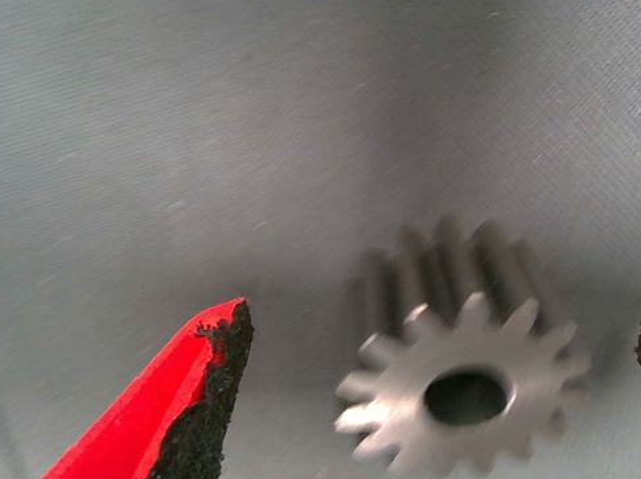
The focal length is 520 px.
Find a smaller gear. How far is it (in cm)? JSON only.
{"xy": [463, 378], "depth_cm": 8.6}
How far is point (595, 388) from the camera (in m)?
0.129
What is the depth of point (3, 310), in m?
0.104
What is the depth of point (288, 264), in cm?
10.4
